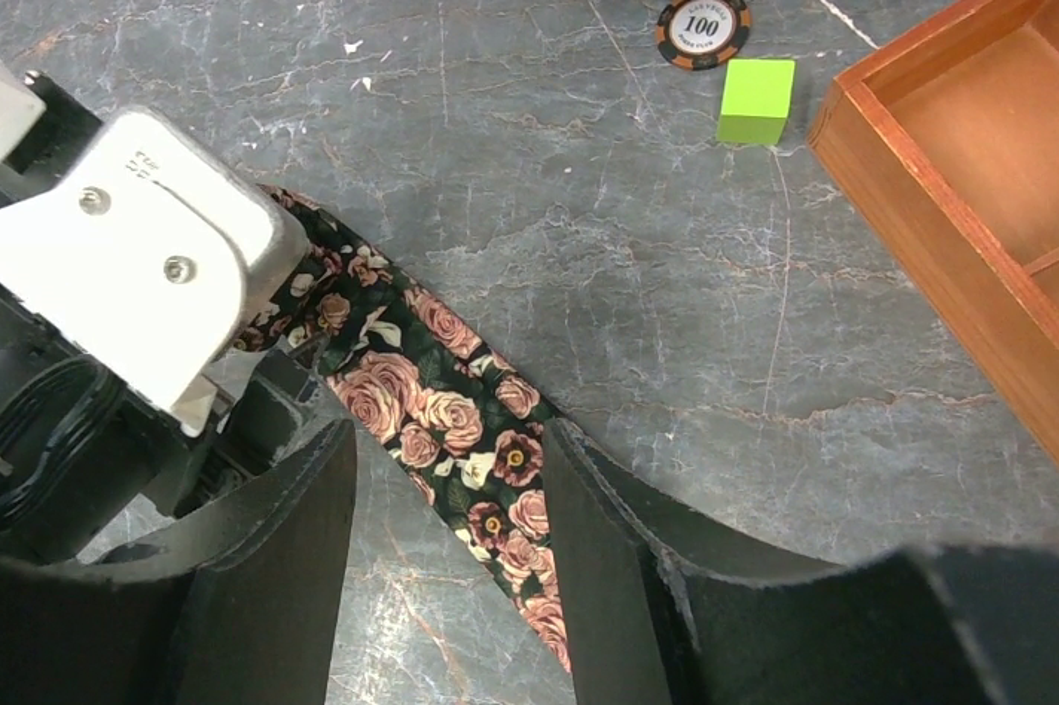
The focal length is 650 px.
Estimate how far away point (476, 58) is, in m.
0.321
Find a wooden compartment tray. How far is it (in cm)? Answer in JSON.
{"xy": [951, 130], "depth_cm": 25.0}
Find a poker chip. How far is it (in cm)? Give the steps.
Pixel: (719, 30)
Opposite edges: (656, 35), (747, 35)
Apparent span = 747 − 656 = 91 px
Physical span ≈ 3.9 cm
Distance from the camera = focal length × physical span ÷ apparent span = 650 × 3.9 ÷ 91 = 27.9 cm
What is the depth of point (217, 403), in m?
0.169
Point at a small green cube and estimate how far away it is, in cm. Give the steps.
Pixel: (757, 78)
Opposite edges: (723, 96), (788, 105)
Apparent span = √((788 − 723)² + (105 − 96)²) = 66 px
Physical span ≈ 2.4 cm
Distance from the camera = focal length × physical span ÷ apparent span = 650 × 2.4 ÷ 66 = 23.6 cm
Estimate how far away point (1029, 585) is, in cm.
3.2
